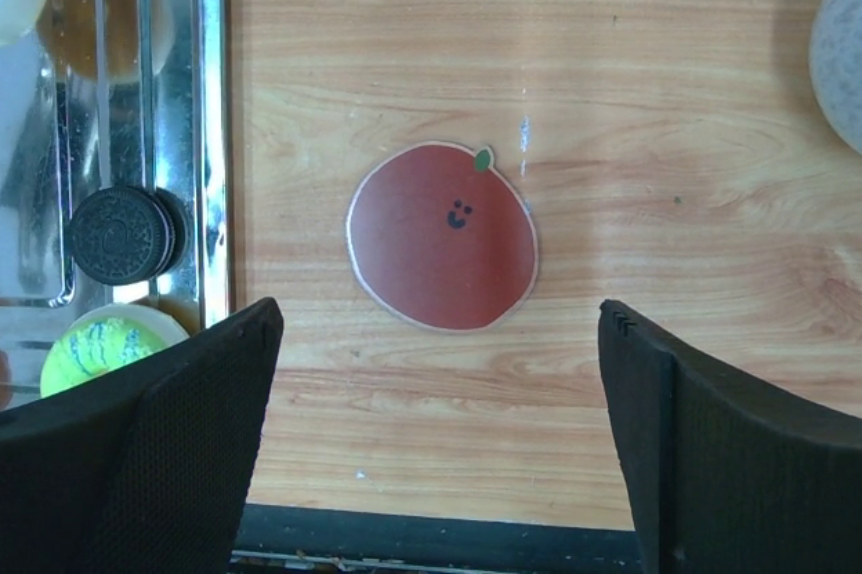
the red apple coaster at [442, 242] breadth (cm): 8
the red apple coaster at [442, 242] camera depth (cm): 27
